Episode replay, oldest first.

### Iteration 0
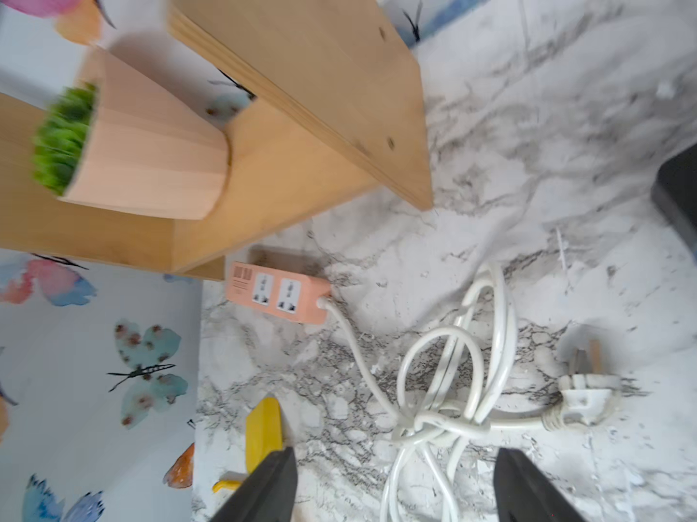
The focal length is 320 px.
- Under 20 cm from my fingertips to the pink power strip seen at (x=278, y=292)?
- no

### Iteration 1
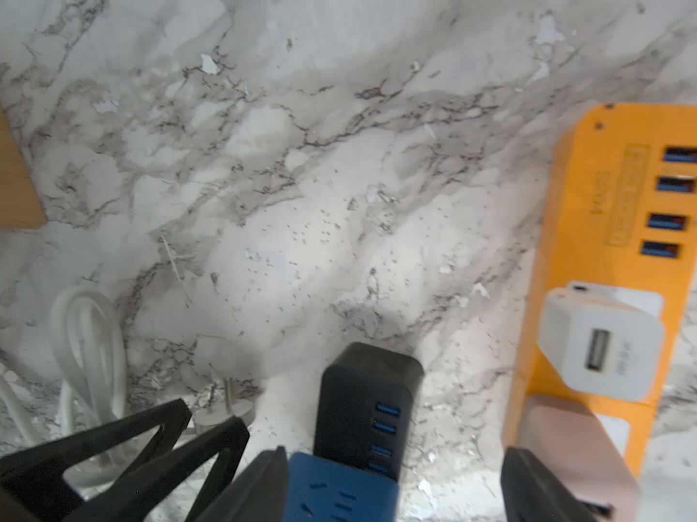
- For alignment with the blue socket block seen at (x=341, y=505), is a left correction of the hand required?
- yes
